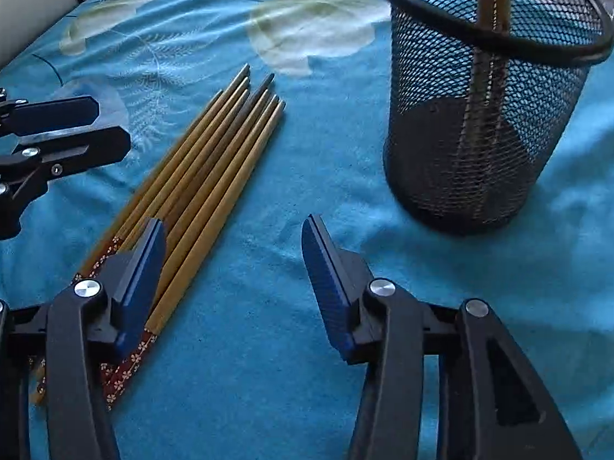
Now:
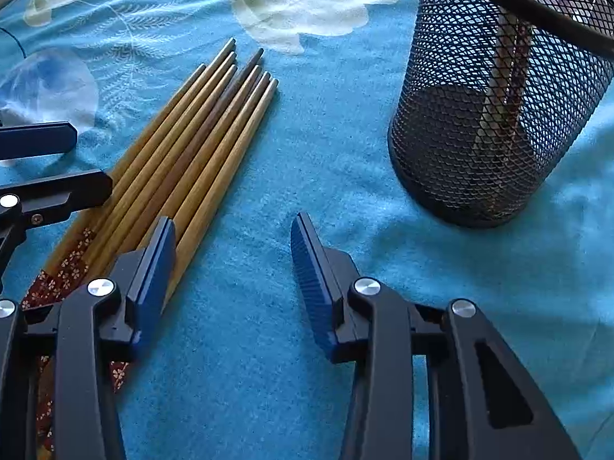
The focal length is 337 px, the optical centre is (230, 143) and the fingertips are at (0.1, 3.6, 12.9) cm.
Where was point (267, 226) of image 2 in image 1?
[269, 233]
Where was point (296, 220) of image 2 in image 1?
[308, 223]
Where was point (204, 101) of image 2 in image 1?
[219, 123]
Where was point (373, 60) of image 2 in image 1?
[375, 78]
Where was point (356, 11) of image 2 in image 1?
[363, 30]
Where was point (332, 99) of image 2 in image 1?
[334, 118]
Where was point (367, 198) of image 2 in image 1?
[360, 208]
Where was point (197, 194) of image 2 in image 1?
[209, 206]
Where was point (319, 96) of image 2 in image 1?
[322, 116]
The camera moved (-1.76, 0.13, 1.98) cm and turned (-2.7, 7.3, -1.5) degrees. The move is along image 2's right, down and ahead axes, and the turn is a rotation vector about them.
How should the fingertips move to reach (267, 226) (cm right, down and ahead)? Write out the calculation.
Same point in image 1: (269, 233)
Lens distortion: small
Corrected for the turn = (269, 233) rotated by (2.7, -7.3, 1.5) degrees = (224, 216)
Disparity in x = 224 - 267 = -43 px
Pixels from centre = 224 - 230 = -6 px
Depth = (focal length * move right - pixels from centre * move ahead) / disparity = (337 * (-1.76) - (-6) * 1.98) / (-43) = (-593.12 - (-11.88)) / (-43) = -581.24 / (-43) = 13.5 cm
Right of the camera = (x - centre x) * depth / focal length = (267 - 230) * 13.5 / 337 = 1.5 cm
Down from the camera = (y - centre y) * depth / focal length = (226 - 143) * 13.5 / 337 = 3.3 cm
From the fingertips = (right, down, depth) - fingertips = (1.5, 3.3, 13.5) - (0.1, 3.6, 12.9) = (1.4, -0.3, 0.6) cm
Is that point where the fingertips would close? maybe
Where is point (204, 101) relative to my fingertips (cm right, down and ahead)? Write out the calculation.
Same point in image 1: (219, 123)
Lens distortion: small
Corrected for the turn = (219, 123) rotated by (2.7, -7.3, 1.5) degrees = (176, 106)
Disparity in x = 176 - 204 = -28 px
Pixels from centre = 176 - 230 = -54 px
Depth = (focal length * move right - pixels from centre * move ahead) / disparity = (337 * (-1.76) - (-54) * 1.98) / (-28) = (-593.12 - (-106.92)) / (-28) = -486.2 / (-28) = 17.4 cm
Right of the camera = (x - centre x) * depth / focal length = (204 - 230) * 17.4 / 337 = -1.3 cm
Down from the camera = (y - centre y) * depth / focal length = (101 - 143) * 17.4 / 337 = -2.2 cm
From the fingertips = (right, down, depth) - fingertips = (-1.3, -2.2, 17.4) - (0.1, 3.6, 12.9) = (-1.4, -5.8, 4.5) cm
Is that point where the fingertips would close? no
